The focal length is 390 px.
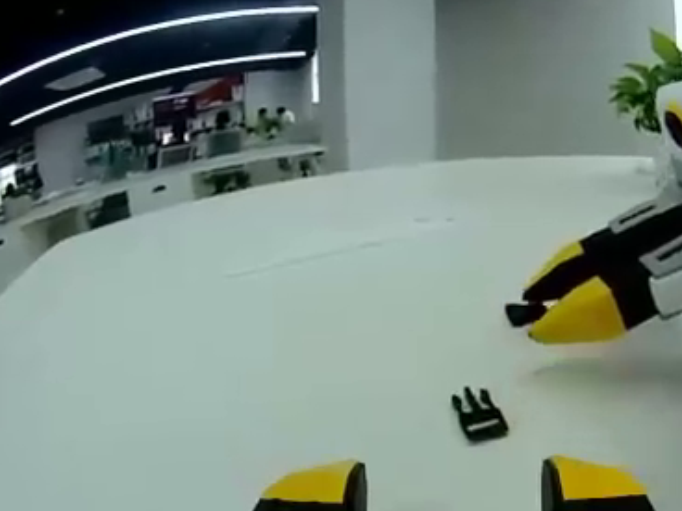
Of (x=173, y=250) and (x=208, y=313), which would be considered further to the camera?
(x=173, y=250)

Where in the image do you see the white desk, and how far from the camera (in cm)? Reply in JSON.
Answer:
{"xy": [165, 373], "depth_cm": 21.7}

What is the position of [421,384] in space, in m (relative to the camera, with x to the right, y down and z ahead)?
(0.037, 0.062, 0.180)

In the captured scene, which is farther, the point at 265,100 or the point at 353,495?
the point at 265,100

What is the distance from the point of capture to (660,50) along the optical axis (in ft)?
1.879

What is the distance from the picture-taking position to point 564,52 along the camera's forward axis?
2298 mm

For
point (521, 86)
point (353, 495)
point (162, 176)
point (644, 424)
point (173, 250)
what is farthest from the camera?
point (521, 86)

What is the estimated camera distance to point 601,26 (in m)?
1.926

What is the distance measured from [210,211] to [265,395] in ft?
1.762

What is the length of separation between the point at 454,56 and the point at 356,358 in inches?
161.54

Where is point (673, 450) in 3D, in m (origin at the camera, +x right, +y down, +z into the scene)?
(0.124, 0.077, 0.097)

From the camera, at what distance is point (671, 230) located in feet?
0.519

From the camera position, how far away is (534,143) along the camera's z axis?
2.804 meters

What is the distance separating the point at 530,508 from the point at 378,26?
9.463ft

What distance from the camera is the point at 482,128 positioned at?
3376 millimetres

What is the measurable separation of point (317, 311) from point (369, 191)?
0.422 metres

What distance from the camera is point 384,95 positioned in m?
2.564

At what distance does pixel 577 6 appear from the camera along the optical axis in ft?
6.758
